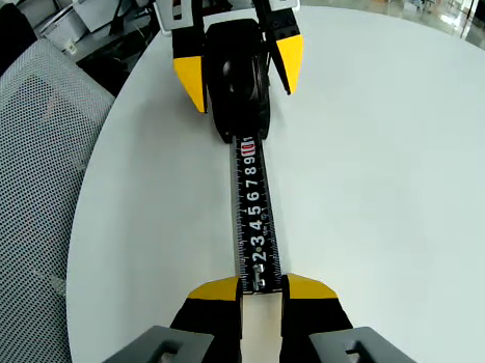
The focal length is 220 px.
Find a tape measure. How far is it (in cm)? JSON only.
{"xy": [259, 270], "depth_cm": 11.6}
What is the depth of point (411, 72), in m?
0.227
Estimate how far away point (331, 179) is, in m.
0.156
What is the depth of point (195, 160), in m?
0.173
